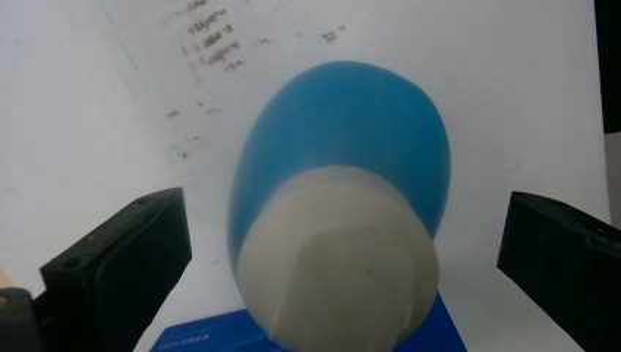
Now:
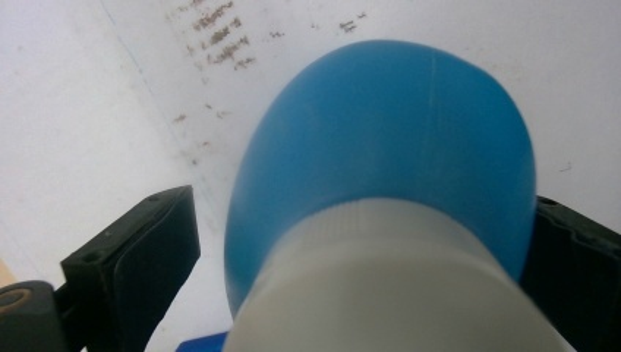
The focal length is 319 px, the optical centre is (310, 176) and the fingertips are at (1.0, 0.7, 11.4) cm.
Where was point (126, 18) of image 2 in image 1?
[124, 18]
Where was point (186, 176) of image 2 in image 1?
[177, 168]
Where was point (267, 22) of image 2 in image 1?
[256, 29]
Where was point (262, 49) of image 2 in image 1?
[251, 53]
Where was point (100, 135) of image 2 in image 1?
[93, 128]
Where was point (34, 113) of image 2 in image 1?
[28, 105]
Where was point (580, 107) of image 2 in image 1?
[528, 116]
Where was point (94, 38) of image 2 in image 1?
[92, 36]
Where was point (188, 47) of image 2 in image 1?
[182, 48]
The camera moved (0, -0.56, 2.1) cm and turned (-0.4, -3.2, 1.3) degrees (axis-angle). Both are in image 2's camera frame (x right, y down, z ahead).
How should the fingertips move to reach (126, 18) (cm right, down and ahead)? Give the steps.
Same point in image 1: (124, 18)
Lens distortion: small
Corrected for the turn = (124, 18) rotated by (0.4, 3.2, -1.3) degrees = (143, 24)
Parallax in x = 143 - 126 = 17 px
Pixels from centre = 143 - 310 = -167 px
Depth = (focal length * move right - pixels from centre * move ahead) / parallax = (319 * 0 - (-167) * 2.1) / 17 = (0 - (-350.7)) / 17 = 350.7 / 17 = 20.6 cm
Right of the camera ~ -12.0 cm
Down from the camera ~ -10.3 cm
From the fingertips = (right, down, depth) - fingertips = (-12.0, -10.3, 20.6) - (1.0, 0.7, 11.4) = (-13.0, -11.0, 9.2) cm
If I closed now, would that point be between the fingertips? no
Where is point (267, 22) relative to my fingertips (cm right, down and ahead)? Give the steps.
Same point in image 1: (256, 29)
Lens distortion: small
Corrected for the turn = (256, 29) rotated by (0.4, 3.2, -1.3) degrees = (271, 29)
Parallax in y = 29 - 22 = 7 px, too small to triangulate
Estimated depth ~ 19.3 cm
Right of the camera = (x - centre x) * depth / focal length = (267 - 310) * 19.3 / 319 = -2.6 cm
Down from the camera = (y - centre y) * depth / focal length = (22 - 176) * 19.3 / 319 = -9.3 cm
From the fingertips = (right, down, depth) - fingertips = (-2.6, -9.3, 19.3) - (1.0, 0.7, 11.4) = (-3.6, -10.0, 7.9) cm
If I closed now, would that point be between the fingertips? no
